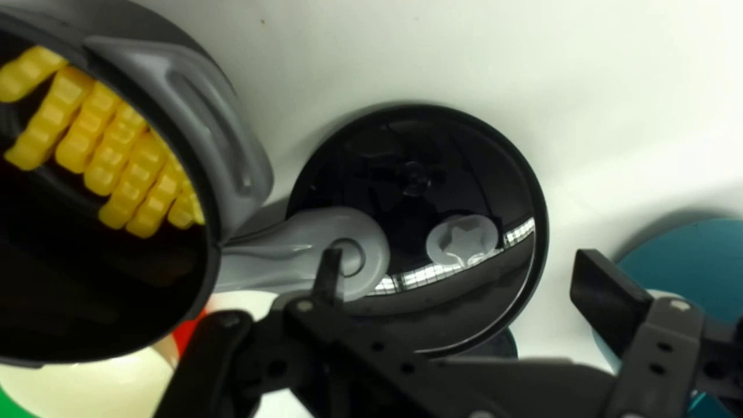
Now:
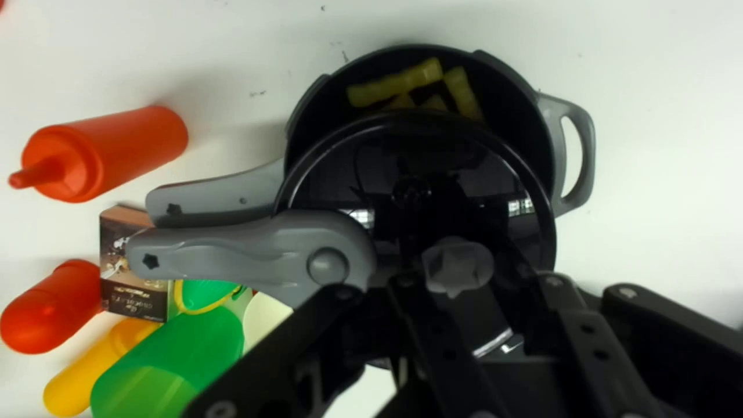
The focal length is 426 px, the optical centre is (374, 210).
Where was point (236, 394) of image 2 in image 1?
on the gripper
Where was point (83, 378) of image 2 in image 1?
out of view
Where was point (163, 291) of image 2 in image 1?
out of view
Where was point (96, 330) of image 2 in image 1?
out of view
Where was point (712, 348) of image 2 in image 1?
on the gripper
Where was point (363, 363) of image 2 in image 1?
on the gripper
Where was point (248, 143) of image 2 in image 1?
out of view
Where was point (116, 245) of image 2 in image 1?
out of view
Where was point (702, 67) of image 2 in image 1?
out of view
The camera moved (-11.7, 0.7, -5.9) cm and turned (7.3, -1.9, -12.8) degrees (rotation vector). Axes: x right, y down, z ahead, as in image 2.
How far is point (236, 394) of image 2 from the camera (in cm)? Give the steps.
In image 1: it moves with the camera, so can't triangulate
Estimated depth ≈ 8.4 cm
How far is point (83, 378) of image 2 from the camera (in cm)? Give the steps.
In image 1: out of view, so can't triangulate
Estimated depth ≈ 29.7 cm
